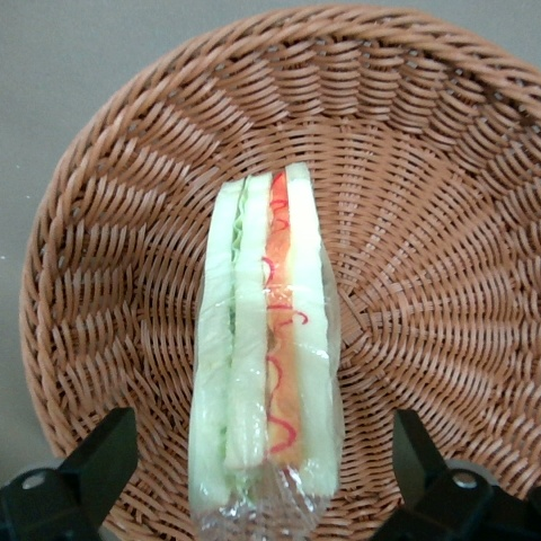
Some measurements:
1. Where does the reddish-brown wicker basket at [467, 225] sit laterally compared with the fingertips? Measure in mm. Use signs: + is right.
103
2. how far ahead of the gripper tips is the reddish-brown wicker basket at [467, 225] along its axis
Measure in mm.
84
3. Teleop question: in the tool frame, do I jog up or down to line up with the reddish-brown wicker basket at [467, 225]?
up
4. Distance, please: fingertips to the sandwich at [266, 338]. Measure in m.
0.031
